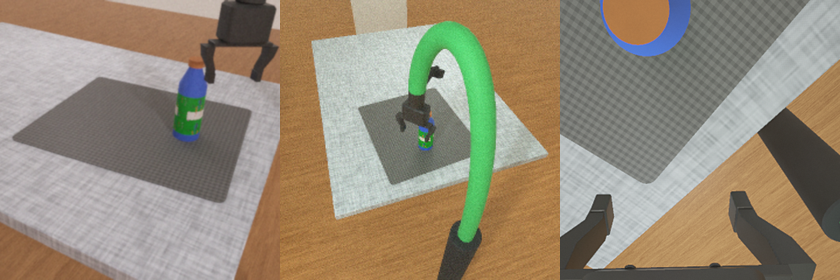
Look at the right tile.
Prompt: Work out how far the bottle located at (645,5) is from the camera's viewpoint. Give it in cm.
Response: 12 centimetres

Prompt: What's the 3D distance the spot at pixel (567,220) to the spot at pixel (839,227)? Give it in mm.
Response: 378 millimetres

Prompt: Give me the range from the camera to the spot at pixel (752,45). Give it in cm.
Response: 30 centimetres

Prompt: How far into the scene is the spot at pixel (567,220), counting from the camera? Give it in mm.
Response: 376 millimetres

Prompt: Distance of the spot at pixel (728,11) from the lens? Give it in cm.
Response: 28 centimetres

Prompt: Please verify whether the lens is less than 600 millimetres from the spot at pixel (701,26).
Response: Yes

